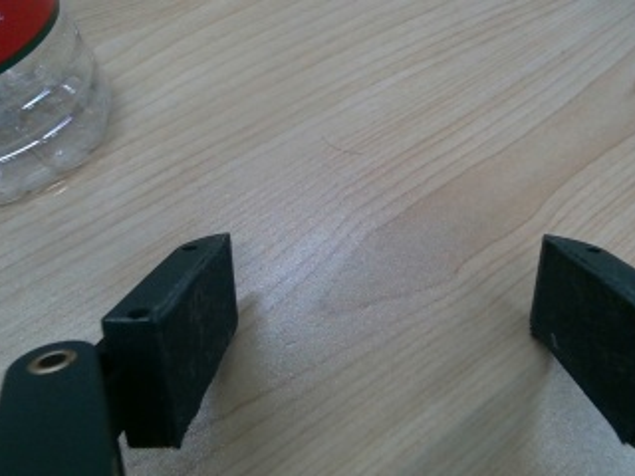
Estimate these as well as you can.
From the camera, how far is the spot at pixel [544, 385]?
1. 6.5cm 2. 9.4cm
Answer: 2.
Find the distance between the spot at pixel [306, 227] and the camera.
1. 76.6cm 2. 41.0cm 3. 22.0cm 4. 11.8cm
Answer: 4.
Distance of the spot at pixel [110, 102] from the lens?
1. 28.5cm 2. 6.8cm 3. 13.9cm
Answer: 3.
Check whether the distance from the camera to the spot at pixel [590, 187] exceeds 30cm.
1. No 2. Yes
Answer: 1.
